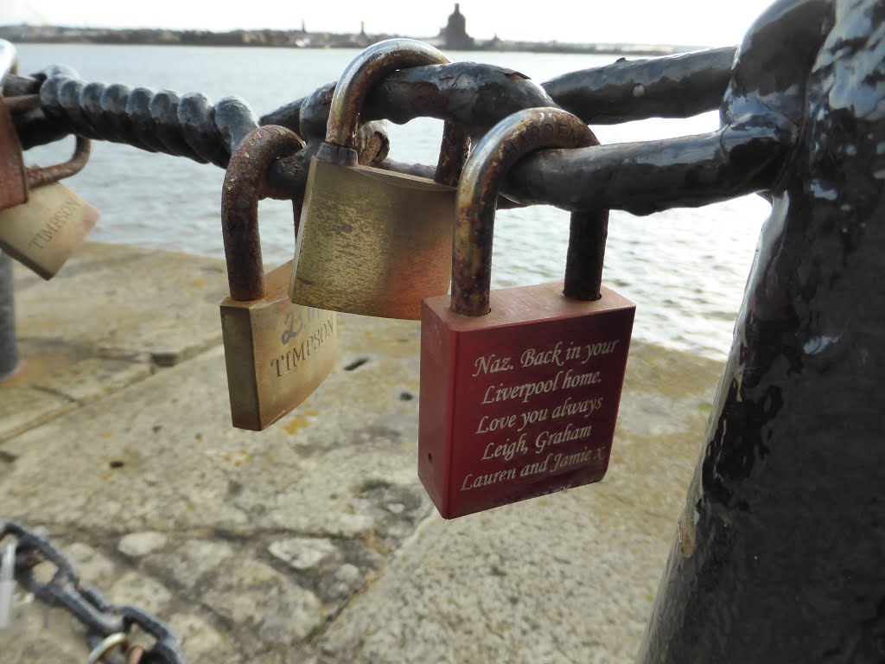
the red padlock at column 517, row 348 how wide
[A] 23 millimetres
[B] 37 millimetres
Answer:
[B] 37 millimetres
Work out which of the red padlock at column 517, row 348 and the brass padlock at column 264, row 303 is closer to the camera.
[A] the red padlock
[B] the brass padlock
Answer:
[A] the red padlock
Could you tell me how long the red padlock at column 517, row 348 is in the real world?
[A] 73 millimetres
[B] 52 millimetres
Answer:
[A] 73 millimetres
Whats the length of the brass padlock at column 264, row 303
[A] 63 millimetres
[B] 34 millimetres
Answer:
[A] 63 millimetres
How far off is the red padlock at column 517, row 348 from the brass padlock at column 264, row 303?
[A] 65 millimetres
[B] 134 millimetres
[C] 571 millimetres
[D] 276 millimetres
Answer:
[A] 65 millimetres
